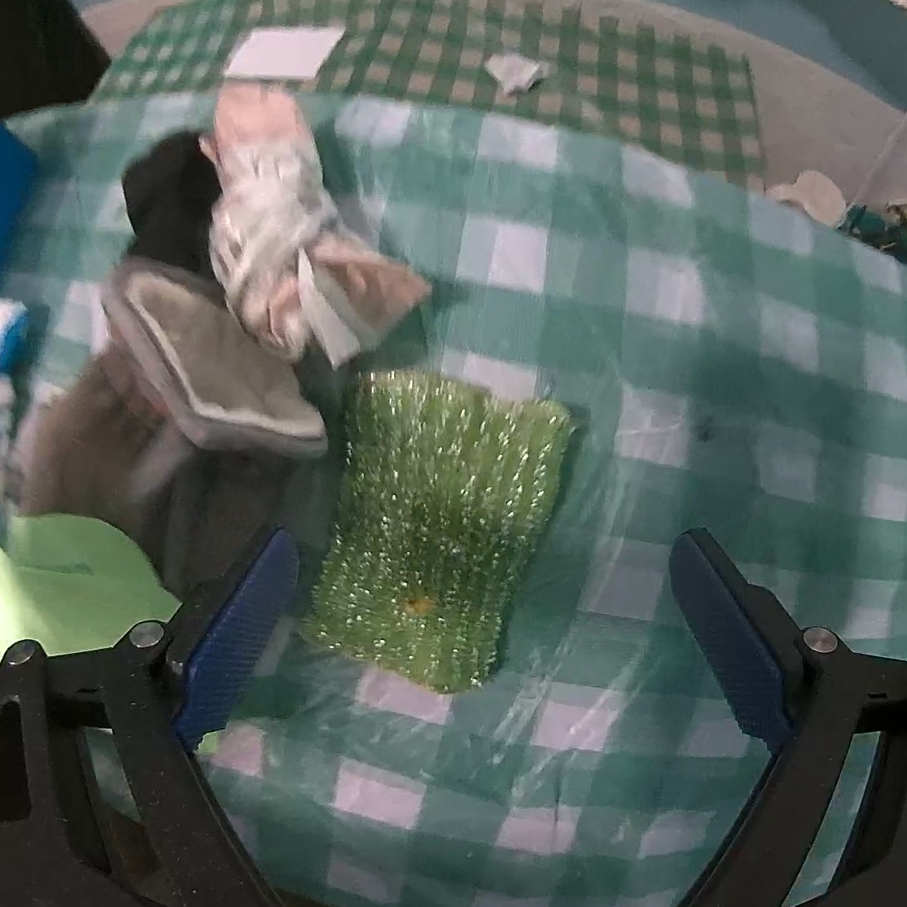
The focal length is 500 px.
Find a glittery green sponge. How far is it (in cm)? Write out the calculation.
Location: (437, 513)
Edge pixels: (336, 508), (532, 555)
Size in pixels = √((532 − 336)² + (555 − 508)²) = 202 px
Physical size ≈ 7.4 cm
Distance = focal length × physical size / size in pixels = 500 × 7.4 / 202 = 18.3 cm
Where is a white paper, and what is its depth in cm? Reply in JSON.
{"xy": [283, 51], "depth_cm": 62.3}
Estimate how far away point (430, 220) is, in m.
0.21
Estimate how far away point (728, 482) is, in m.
0.19
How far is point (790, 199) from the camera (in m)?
0.72
